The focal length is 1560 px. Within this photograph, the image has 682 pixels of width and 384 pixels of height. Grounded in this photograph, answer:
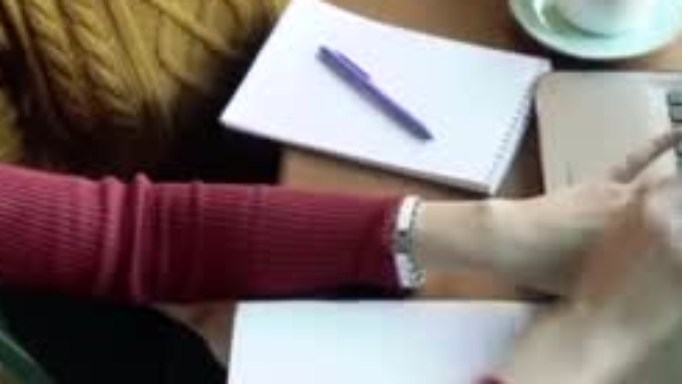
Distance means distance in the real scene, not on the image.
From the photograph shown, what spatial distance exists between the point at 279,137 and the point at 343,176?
5 cm

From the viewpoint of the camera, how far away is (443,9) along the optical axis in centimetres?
120

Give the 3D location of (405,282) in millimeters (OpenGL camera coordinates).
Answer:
(41, -58, -998)

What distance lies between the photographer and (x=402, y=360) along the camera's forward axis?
0.95m

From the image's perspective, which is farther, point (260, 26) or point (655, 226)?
point (260, 26)

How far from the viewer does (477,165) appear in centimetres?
107

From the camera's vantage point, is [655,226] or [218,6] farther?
[218,6]

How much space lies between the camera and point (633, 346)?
0.91m

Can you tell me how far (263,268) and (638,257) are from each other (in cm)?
25

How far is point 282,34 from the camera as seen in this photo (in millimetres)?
1166

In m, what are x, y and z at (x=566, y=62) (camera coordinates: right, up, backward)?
(0.17, 0.10, -1.15)

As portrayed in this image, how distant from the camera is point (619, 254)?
0.94m

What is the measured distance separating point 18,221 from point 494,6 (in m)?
0.39

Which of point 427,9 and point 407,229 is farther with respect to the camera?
point 427,9

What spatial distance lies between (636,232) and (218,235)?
0.28m

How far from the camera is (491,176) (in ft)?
3.48

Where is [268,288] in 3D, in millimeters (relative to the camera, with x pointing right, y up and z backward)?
(-47, -63, -1028)

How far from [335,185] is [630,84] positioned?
0.75ft

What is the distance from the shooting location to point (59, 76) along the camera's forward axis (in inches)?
46.8

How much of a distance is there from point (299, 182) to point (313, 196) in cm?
4

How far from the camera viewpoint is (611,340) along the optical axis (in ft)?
2.95
